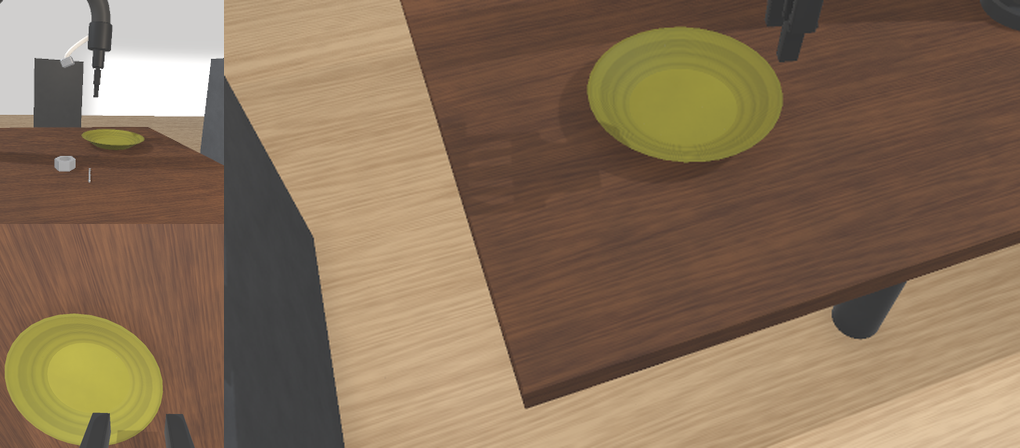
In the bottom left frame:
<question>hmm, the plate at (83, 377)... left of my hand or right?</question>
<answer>left</answer>
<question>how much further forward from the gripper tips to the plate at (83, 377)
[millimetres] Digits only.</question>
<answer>129</answer>
